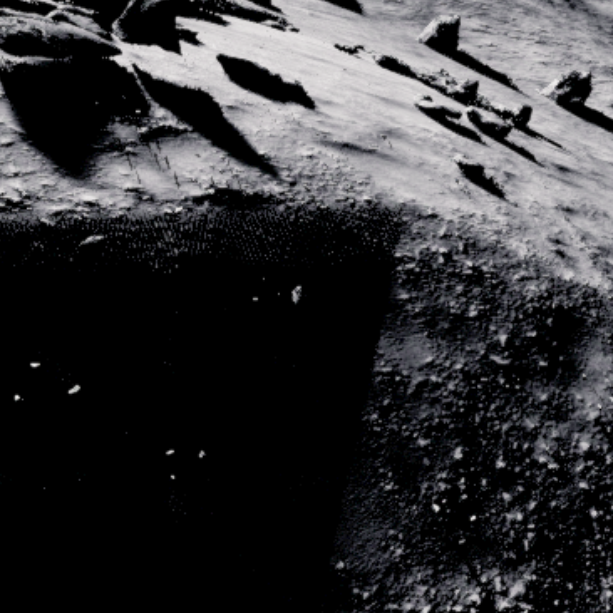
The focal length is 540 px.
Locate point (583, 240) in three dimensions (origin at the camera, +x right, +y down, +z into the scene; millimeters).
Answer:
(3804, -913, 6946)

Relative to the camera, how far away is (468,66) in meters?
31.1

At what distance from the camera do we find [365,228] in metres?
4.86

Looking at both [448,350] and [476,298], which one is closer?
[448,350]

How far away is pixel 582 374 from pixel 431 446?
1911 millimetres

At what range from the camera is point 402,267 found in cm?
478

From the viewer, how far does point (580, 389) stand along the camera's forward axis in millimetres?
4580

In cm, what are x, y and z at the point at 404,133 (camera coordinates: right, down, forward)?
(154, -270, 802)

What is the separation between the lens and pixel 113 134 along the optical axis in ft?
14.6

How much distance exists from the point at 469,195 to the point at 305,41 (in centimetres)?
1113

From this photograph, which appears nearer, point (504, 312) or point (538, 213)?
point (504, 312)

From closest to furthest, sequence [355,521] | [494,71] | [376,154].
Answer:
[355,521], [376,154], [494,71]

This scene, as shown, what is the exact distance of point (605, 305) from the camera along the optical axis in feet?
17.9

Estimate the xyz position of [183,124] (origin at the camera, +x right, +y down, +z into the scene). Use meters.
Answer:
(-1.13, -1.72, 5.03)

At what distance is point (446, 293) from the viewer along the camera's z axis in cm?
476

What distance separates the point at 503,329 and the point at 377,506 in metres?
2.15

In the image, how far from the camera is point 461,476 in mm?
3696

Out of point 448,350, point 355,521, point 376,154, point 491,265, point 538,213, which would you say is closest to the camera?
point 355,521

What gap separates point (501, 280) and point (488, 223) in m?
1.00

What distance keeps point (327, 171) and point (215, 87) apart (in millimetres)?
2043

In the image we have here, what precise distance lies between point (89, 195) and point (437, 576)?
3.30 m

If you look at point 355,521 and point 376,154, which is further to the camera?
point 376,154

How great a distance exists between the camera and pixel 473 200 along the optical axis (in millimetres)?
6353
